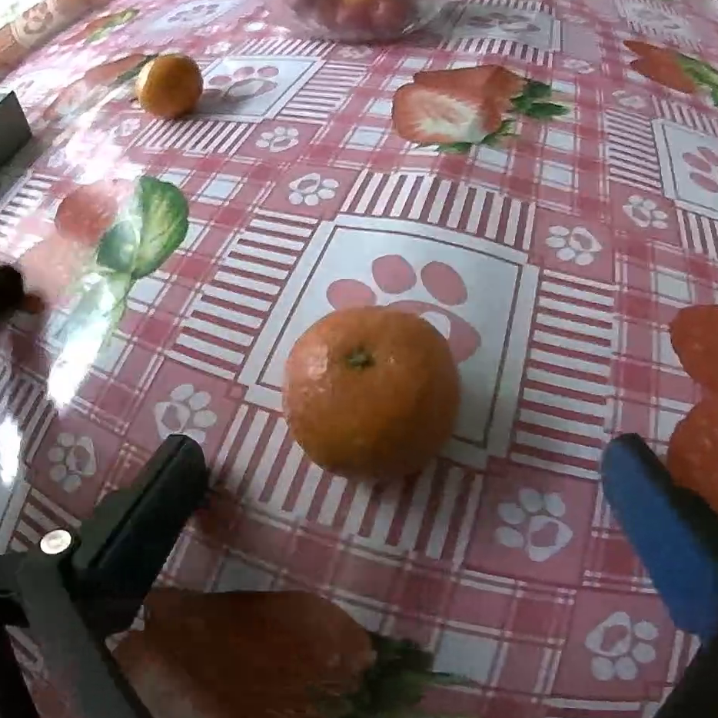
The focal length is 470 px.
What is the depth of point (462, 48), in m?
0.24
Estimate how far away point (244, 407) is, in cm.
12.0
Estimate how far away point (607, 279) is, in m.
0.14
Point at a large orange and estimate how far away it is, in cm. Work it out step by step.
Location: (373, 386)
Opposite edges: (284, 384), (459, 399)
Span in the image = √((459 - 284)² + (399 - 384)²) = 176 px
Real span ≈ 3.7 cm
Distance = focal length × real span / span in the image = 470 × 3.7 / 176 = 9.9 cm
